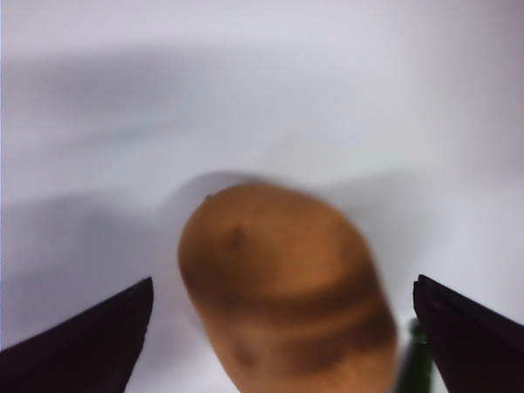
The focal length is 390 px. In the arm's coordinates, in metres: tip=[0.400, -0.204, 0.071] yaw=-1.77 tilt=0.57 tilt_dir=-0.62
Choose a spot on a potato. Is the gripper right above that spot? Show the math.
Potato: pixel (288, 301)
Where the gripper would land: (285, 290)
Offset right in the picture: about -0.002 m
Offset up in the picture: about -0.002 m
Picture right, in the arm's axes = (cos(yaw), sin(yaw)) = (cos(-1.77), sin(-1.77)) = (-0.198, -0.980)
Picture up, in the arm's axes = (-sin(yaw), cos(yaw)) = (0.980, -0.198)
Move = offset right * picture right + offset up * picture up = -0.002 * (-0.198, -0.980) + (-0.002) * (0.980, -0.198) = (-0.002, 0.002) m
Target = tip + move = (0.400, -0.204) + (-0.002, 0.002) = (0.398, -0.202) m
Length of the move = sqrt((-0.002)^2 + 0.002^2) = 0.003 m
Lined up (within 0.02 m)? 0.003 < 0.02, so yes
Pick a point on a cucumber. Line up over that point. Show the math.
Cucumber: pixel (414, 375)
Where the gripper would land: (285, 290)
Offset right in the picture: about 0.024 m
Offset up in the picture: about -0.020 m
Picture right, in the arm's axes = (cos(yaw), sin(yaw)) = (cos(-1.77), sin(-1.77)) = (-0.198, -0.980)
Picture up, in the arm's axes = (-sin(yaw), cos(yaw)) = (0.980, -0.198)
Move = offset right * picture right + offset up * picture up = 0.024 * (-0.198, -0.980) + (-0.020) * (0.980, -0.198) = (-0.024, -0.020) m
Target = tip + move = (0.400, -0.204) + (-0.024, -0.020) = (0.376, -0.224) m
Length of the move = sqrt((-0.024)^2 + (-0.020)^2) = 0.031 m
Already lined up (within 0.02 m)? 0.031 >= 0.02, so no
